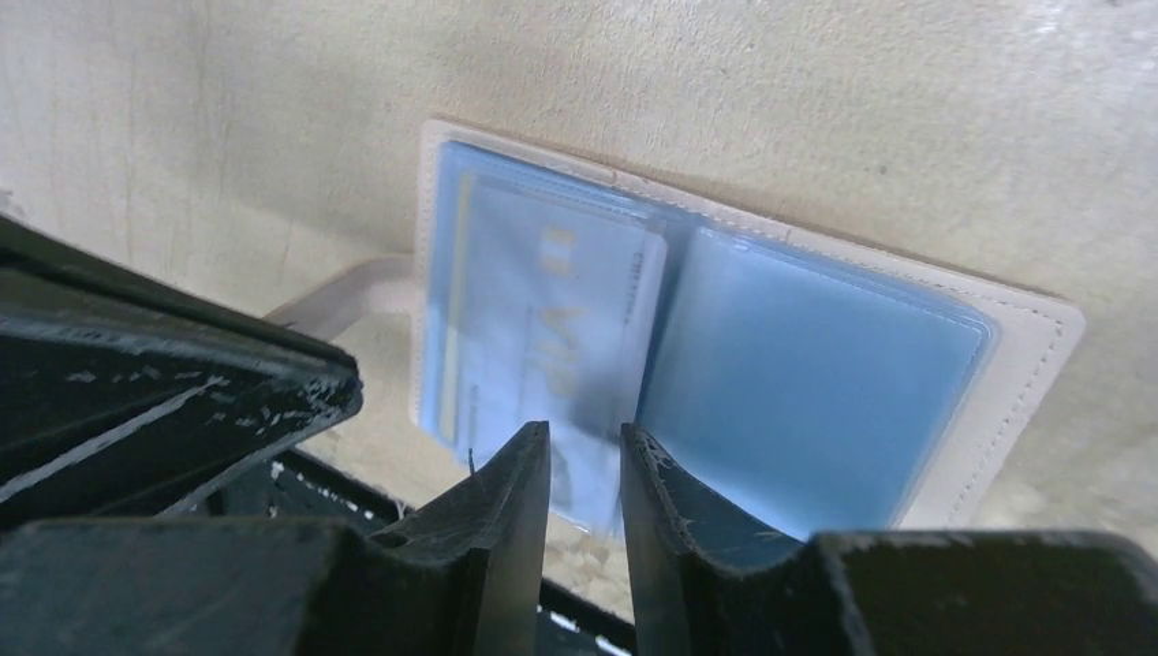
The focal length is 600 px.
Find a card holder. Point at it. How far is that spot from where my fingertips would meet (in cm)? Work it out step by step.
Where the fingertips would meet: pixel (582, 441), depth ≈ 14.8 cm
Card holder: pixel (837, 369), depth ≈ 14.1 cm
Forward = object depth - fingertip depth = 14.1 - 14.8 = -0.7 cm
Right of the fingertips ≈ 6.1 cm
Down from the fingertips ≈ -1.8 cm
Straight-line distance = sqrt(forward^2 + right^2 + down^2) = sqrt((-0.7)^2 + 6.1^2 + (-1.8)^2) = 6.4 cm
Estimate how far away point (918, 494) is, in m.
0.147
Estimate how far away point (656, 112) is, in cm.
13.5
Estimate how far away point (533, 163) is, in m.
0.154
